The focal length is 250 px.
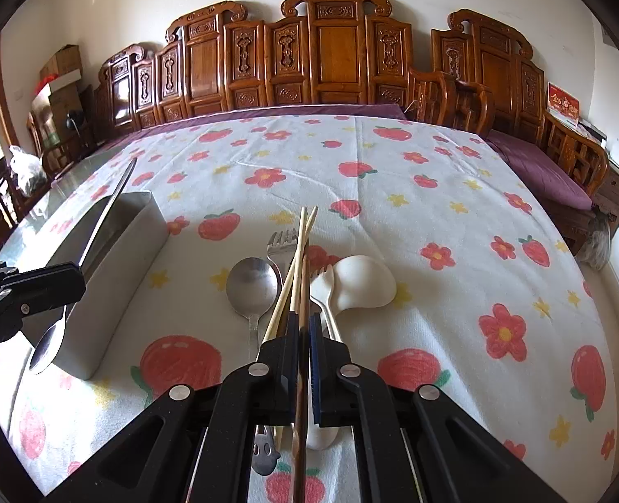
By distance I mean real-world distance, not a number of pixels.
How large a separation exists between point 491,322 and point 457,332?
38mm

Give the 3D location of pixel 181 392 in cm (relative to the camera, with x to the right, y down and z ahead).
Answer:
(-4.0, 4.4, 6.2)

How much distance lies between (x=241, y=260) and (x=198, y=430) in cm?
15.9

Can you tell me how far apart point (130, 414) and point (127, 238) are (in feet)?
0.510

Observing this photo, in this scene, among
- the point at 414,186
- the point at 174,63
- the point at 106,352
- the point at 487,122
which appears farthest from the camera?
the point at 174,63

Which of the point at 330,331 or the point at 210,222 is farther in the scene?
the point at 210,222

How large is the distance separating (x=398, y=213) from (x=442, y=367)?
170 mm

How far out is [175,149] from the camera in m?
0.474

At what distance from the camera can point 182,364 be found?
0.520ft

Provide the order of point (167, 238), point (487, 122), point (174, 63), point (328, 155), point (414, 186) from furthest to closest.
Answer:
point (174, 63) > point (487, 122) > point (328, 155) > point (414, 186) > point (167, 238)

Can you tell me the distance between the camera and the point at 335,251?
23.1cm

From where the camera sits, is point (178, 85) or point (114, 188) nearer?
point (114, 188)

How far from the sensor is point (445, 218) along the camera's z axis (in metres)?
0.258

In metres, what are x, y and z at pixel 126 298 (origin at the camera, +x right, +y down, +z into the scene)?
(-0.174, 0.044, 0.192)

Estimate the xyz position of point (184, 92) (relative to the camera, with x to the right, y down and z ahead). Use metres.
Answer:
(-0.694, -0.901, 1.086)

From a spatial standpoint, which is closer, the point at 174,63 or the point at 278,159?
the point at 278,159

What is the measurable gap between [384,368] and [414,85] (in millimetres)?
1087

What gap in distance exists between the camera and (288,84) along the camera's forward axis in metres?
1.024

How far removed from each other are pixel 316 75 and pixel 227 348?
121.3cm

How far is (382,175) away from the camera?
1.070ft

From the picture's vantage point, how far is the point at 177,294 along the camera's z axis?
0.204 meters

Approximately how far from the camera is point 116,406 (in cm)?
12.6

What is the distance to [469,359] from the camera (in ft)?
0.486
